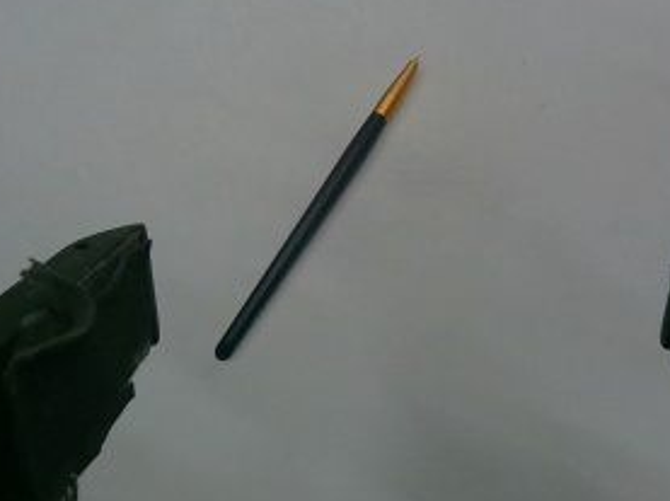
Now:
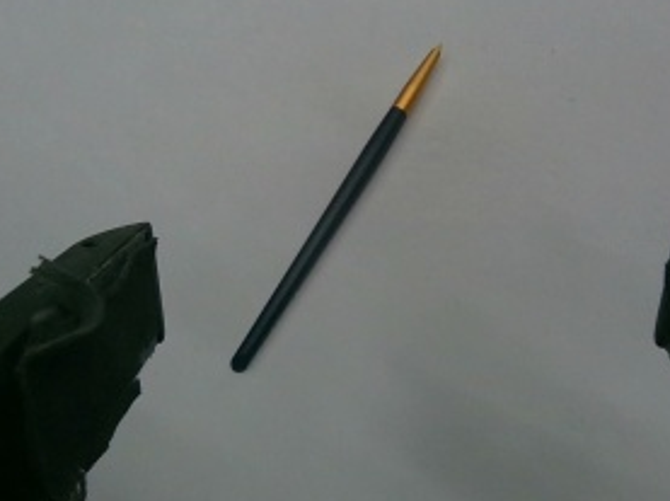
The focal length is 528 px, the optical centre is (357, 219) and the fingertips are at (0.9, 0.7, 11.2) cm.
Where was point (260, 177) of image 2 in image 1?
[246, 180]
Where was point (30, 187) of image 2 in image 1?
[23, 193]
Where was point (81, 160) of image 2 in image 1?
[73, 167]
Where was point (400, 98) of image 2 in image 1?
[380, 104]
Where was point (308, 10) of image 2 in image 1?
[294, 29]
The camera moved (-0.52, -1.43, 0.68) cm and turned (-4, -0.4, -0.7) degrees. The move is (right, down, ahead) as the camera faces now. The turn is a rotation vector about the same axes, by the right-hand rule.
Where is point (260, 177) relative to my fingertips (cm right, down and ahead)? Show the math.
Match in image 1: (246, 180)
Lens distortion: small
Without the rotation = (246, 180) rotated by (4, 0.4, 0.7) degrees = (250, 141)
Disparity in y = 141 - 177 = -36 px
Pixels from centre = 141 - 219 = -78 px
Depth = (focal length * move down - pixels from centre * move ahead) / disparity = (528 * (-1.43) - (-78) * 0.68) / (-36) = (-755.04 - (-53.04)) / (-36) = -702 / (-36) = 19.5 cm
Right of the camera = (x - centre x) * depth / focal length = (260 - 357) * 19.5 / 528 = -3.6 cm
Down from the camera = (y - centre y) * depth / focal length = (177 - 219) * 19.5 / 528 = -1.6 cm
From the fingertips = (right, down, depth) - fingertips = (-3.6, -1.6, 19.5) - (0.9, 0.7, 11.2) = (-4.5, -2.3, 8.3) cm
Between the fingers? no
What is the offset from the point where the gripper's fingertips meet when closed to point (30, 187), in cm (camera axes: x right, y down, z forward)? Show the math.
Match in image 1: (23, 193)
Lens distortion: small
Without the rotation = (23, 193) rotated by (4, 0.4, 0.7) degrees = (27, 152)
Disparity in y = 152 - 187 = -35 px
Pixels from centre = 152 - 219 = -67 px
Depth = (focal length * move down - pixels from centre * move ahead) / disparity = (528 * (-1.43) - (-67) * 0.68) / (-35) = (-755.04 - (-45.56)) / (-35) = -709.48 / (-35) = 20.3 cm
Right of the camera = (x - centre x) * depth / focal length = (30 - 357) * 20.3 / 528 = -12.6 cm
Down from the camera = (y - centre y) * depth / focal length = (187 - 219) * 20.3 / 528 = -1.2 cm
From the fingertips = (right, down, depth) - fingertips = (-12.6, -1.2, 20.3) - (0.9, 0.7, 11.2) = (-13.5, -1.9, 9.1) cm
Between the fingers? no
